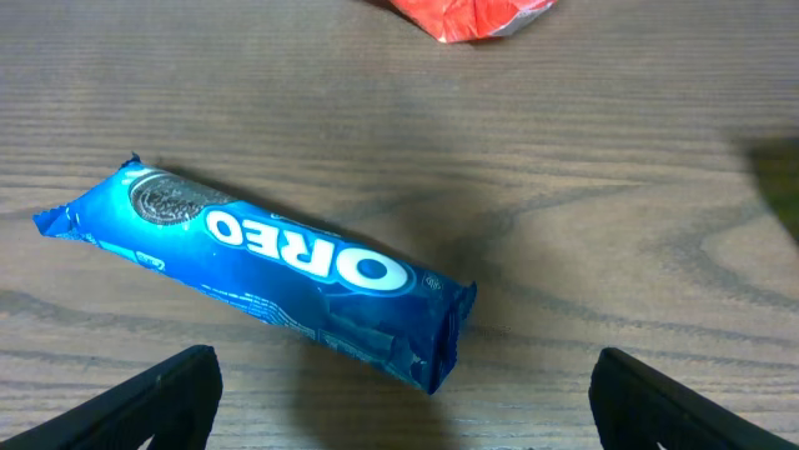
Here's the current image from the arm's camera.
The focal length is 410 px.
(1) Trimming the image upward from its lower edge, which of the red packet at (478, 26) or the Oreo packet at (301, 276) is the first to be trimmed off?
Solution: the Oreo packet
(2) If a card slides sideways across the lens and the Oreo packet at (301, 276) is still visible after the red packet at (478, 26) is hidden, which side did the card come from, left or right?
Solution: right
